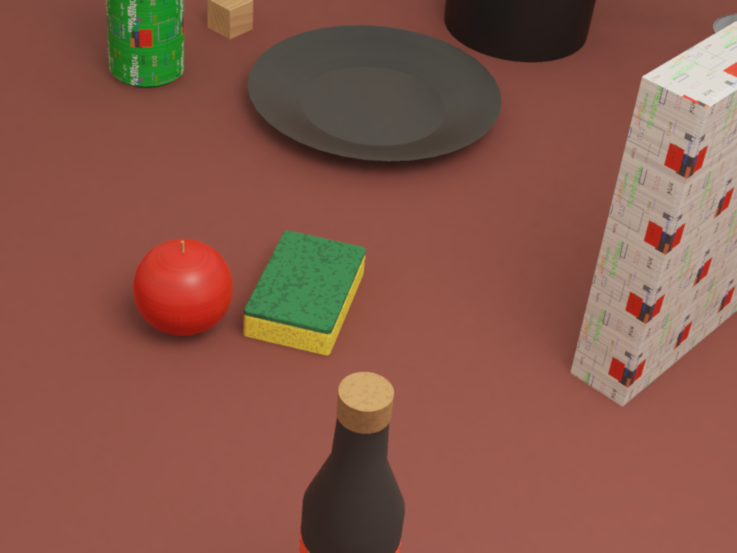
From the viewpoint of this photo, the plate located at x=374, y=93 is 1.37 meters away.
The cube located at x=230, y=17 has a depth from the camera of 1.43 meters.
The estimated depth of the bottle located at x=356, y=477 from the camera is 0.73 meters.
